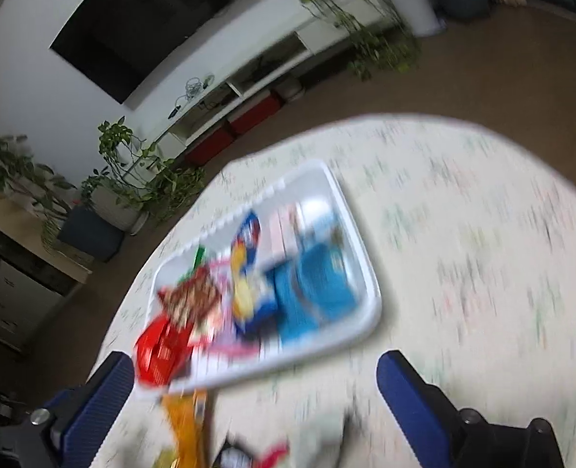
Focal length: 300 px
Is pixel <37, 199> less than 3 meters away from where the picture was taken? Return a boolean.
True

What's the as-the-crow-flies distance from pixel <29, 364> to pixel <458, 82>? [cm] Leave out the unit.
518.6

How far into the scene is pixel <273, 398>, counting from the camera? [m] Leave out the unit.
0.205

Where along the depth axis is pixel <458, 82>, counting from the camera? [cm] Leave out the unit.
98.9

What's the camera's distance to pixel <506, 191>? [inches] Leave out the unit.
7.4

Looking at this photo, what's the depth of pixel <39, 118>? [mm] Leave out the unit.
1579

